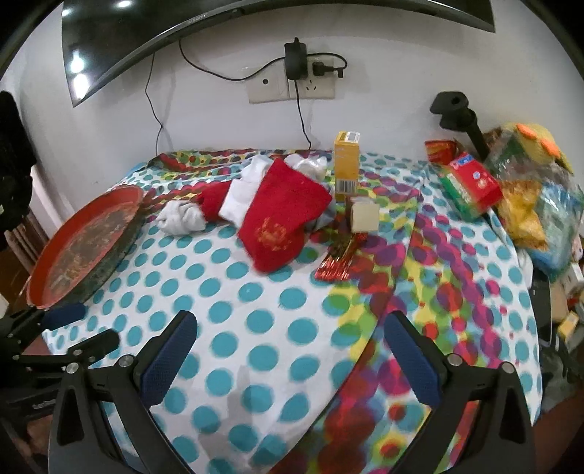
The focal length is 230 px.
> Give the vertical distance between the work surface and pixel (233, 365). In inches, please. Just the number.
0.0
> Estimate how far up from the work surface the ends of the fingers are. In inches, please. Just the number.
2.2
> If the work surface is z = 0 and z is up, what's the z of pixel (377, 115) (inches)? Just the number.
3.3
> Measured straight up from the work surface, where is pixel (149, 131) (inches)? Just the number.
4.4
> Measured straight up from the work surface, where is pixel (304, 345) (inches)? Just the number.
0.0
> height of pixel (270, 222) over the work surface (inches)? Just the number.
1.9
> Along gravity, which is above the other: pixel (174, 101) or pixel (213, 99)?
pixel (174, 101)
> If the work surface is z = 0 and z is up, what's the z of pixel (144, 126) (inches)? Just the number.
5.1
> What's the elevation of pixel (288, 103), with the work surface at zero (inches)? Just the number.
4.2
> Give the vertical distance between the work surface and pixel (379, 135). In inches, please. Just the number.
1.6
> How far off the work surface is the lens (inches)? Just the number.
6.8
